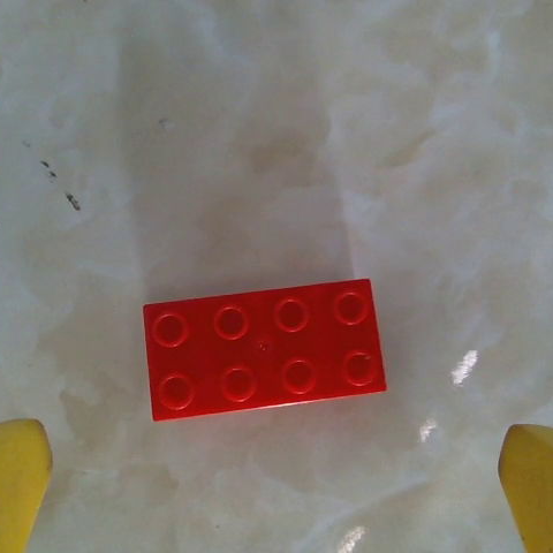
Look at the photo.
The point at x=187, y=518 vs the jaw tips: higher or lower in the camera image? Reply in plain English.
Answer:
In the camera image, the point at x=187, y=518 appears lower than the jaw tips.
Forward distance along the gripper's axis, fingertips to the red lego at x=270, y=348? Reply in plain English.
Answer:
Projected onto the approach axis, the distance from the fingertips to the red lego at x=270, y=348 comes to 1.3 inches.
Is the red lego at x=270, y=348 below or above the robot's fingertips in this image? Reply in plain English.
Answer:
The red lego at x=270, y=348 appears above the robot's fingertips in the image.
